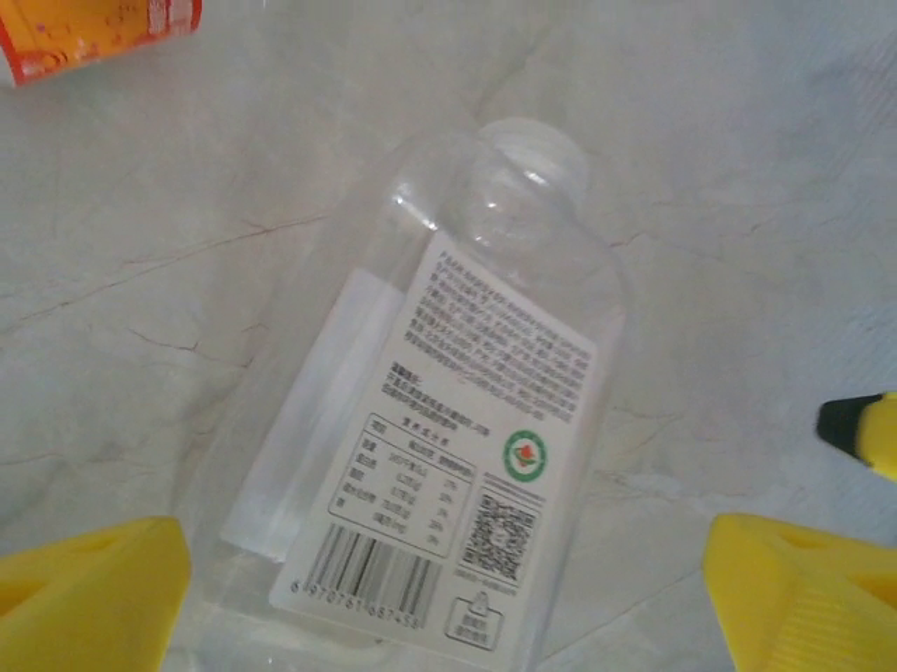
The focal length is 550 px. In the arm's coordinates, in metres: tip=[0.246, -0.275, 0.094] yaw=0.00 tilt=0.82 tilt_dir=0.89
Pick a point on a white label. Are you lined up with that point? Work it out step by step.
White label: at (418, 549)
Where the gripper would land if lowered straight down: (374, 522)
Offset right in the image ≈ 0.011 m
Offset up in the image ≈ -0.007 m
Image right, in the arm's axes = (cos(yaw), sin(yaw)) = (cos(0.00), sin(0.00)) = (1.000, 0.000)
Image up, in the arm's axes = (-sin(yaw), cos(yaw)) = (0.000, 1.000)
Move = offset right * image right + offset up * image up = 0.011 * (1.000, 0.000) + (-0.007) * (0.000, 1.000) = (0.011, -0.007) m
Target = tip + move = (0.246, -0.275) + (0.011, -0.007) = (0.257, -0.282) m
Length of the move = sqrt(0.011^2 + (-0.007)^2) = 0.013 m
Lined up (within 0.02 m)? 0.013 < 0.02, so yes
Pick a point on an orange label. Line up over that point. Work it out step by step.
Orange label: at (48, 35)
Where the gripper would land if lowered straight down: (374, 522)
Offset right in the image ≈ -0.064 m
Offset up in the image ≈ 0.095 m
Image right, in the arm's axes = (cos(yaw), sin(yaw)) = (cos(0.00), sin(0.00)) = (1.000, 0.000)
Image up, in the arm's axes = (-sin(yaw), cos(yaw)) = (0.000, 1.000)
Move = offset right * image right + offset up * image up = -0.064 * (1.000, 0.000) + 0.095 * (0.000, 1.000) = (-0.064, 0.095) m
Target = tip + move = (0.246, -0.275) + (-0.064, 0.095) = (0.182, -0.180) m
Length of the move = sqrt((-0.064)^2 + 0.095^2) = 0.115 m
Lined up to begin with (within 0.02 m)? 0.115 >= 0.02, so no
